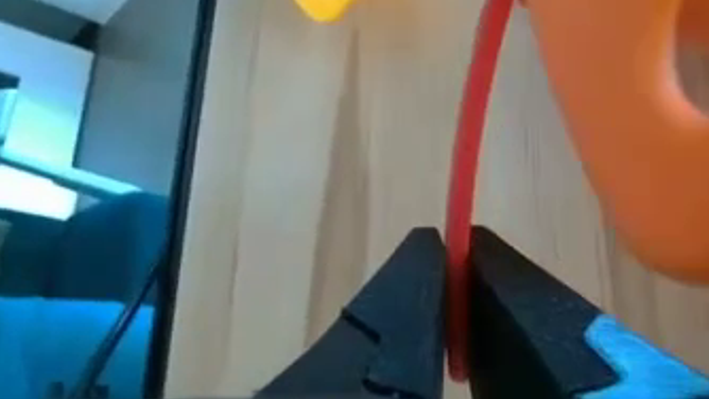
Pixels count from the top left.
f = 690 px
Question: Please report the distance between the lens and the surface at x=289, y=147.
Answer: About 0.270m from the camera.

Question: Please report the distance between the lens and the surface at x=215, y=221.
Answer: About 0.306m from the camera.

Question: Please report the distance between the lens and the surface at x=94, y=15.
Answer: About 3.482m from the camera.

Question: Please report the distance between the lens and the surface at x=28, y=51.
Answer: About 3.342m from the camera.

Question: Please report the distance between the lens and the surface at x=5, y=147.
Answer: About 1.178m from the camera.

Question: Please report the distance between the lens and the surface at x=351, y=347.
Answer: About 0.069m from the camera.

